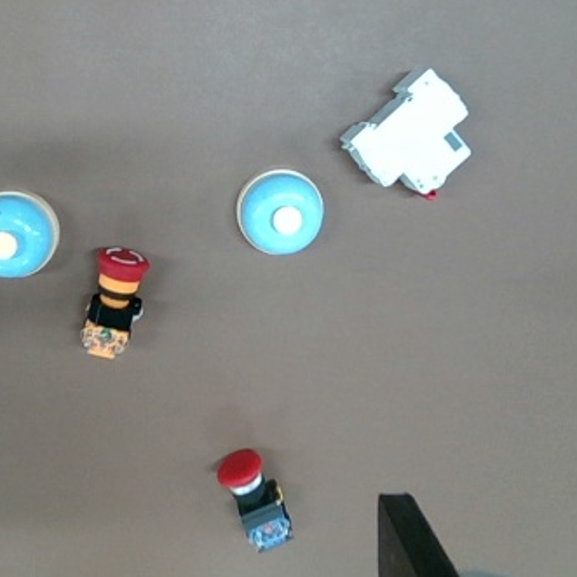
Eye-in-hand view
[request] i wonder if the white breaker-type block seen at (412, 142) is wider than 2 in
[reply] Yes.
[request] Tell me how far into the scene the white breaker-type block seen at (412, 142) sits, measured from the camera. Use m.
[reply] 0.468 m.
